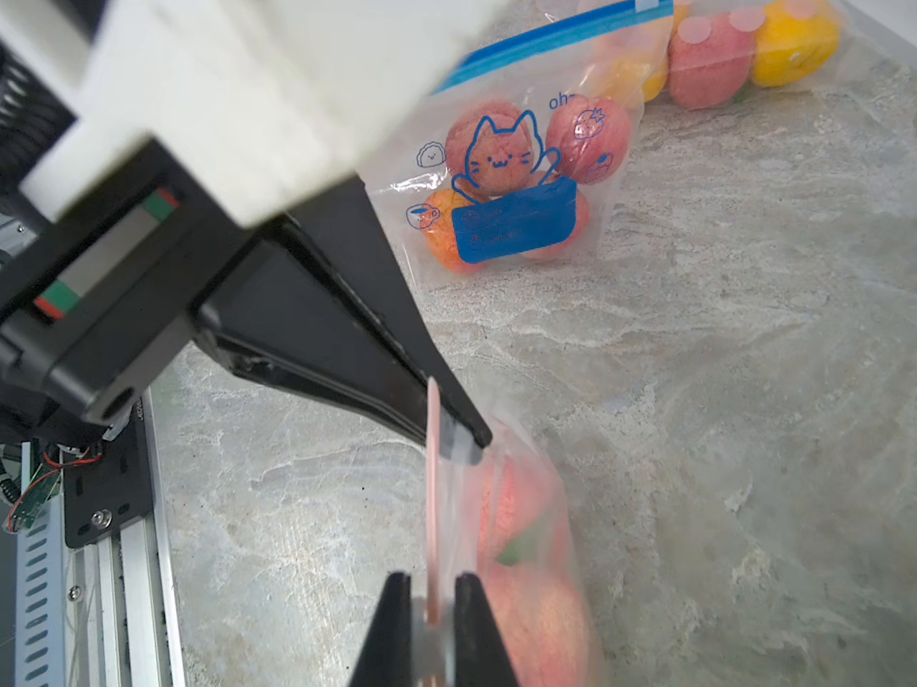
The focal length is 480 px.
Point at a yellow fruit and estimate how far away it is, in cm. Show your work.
Pixel: (800, 33)
Edges: (756, 35), (838, 45)
Size in the image = sqrt((838 - 756)**2 + (45 - 35)**2) = 83 px
Physical size ~ 6.7 cm
Distance from the camera = focal length * physical size / size in the image = 480 * 6.7 / 83 = 38.7 cm
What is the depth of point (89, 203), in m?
0.09
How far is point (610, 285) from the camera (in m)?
0.38
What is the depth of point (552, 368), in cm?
36.5
